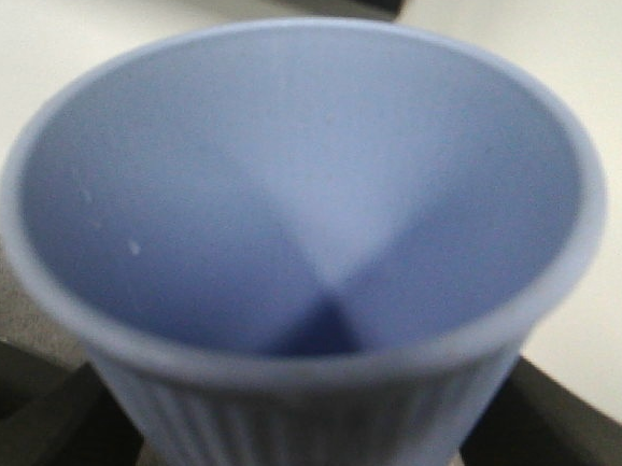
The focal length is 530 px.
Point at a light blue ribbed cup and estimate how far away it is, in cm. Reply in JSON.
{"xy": [302, 231], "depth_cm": 14.1}
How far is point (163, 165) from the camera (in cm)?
11.1
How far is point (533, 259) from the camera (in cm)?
8.6
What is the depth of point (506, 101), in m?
0.098
